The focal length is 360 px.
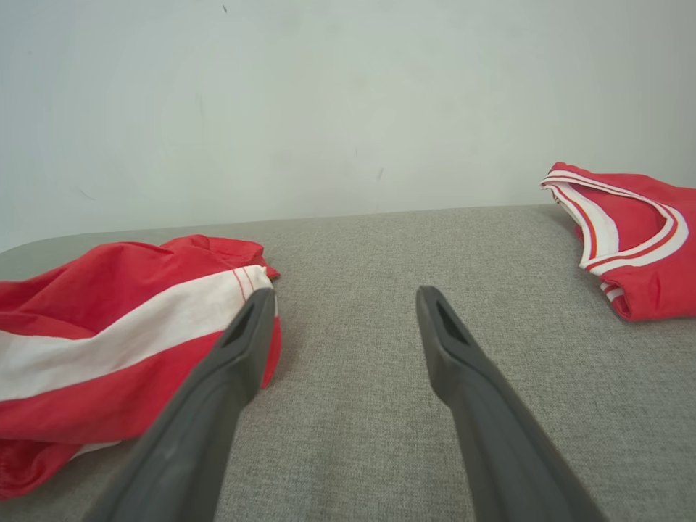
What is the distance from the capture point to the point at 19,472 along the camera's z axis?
15.4 centimetres

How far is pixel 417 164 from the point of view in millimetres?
500

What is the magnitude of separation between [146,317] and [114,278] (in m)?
0.051

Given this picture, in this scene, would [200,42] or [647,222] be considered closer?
[647,222]

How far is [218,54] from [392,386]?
490 mm

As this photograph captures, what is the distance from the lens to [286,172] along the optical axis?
1.776 feet

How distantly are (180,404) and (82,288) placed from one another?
0.531 ft

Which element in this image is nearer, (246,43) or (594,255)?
(594,255)

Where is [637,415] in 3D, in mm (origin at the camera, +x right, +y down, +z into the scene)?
(130, 70, 152)

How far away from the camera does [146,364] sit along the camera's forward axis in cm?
15.7

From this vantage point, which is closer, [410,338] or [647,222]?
[410,338]

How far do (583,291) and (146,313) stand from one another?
0.251 meters

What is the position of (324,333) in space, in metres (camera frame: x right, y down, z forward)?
(-0.015, 0.046, 0.225)

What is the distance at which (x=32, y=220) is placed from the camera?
0.699 m

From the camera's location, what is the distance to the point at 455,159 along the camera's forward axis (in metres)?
0.486

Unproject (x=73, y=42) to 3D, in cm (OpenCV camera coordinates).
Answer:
(-40.1, -32.0, 50.6)

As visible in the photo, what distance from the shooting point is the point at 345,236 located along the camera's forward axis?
342 mm

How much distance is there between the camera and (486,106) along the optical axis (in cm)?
44.3

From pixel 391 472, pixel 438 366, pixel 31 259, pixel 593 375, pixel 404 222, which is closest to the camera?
pixel 438 366

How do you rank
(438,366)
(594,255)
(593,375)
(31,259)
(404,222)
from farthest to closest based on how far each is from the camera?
(31,259) > (404,222) > (594,255) > (593,375) > (438,366)

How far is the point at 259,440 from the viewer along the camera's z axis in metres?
0.172

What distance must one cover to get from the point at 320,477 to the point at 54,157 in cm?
73.3

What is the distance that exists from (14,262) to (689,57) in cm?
83.7
